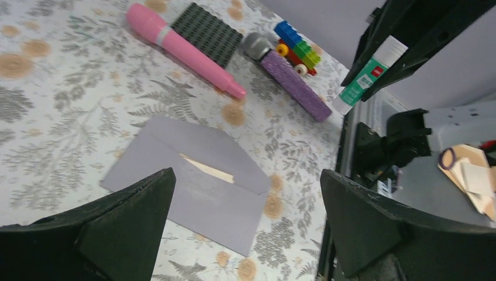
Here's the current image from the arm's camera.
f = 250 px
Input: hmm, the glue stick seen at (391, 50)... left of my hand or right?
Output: Right
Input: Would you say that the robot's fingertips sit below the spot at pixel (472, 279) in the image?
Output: No
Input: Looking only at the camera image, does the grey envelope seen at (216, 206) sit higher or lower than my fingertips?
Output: Lower
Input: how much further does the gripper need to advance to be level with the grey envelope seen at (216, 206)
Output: 0.083 m
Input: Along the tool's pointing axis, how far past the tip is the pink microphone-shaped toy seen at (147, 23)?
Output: 0.331 m
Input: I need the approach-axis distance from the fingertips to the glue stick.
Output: 0.121 m
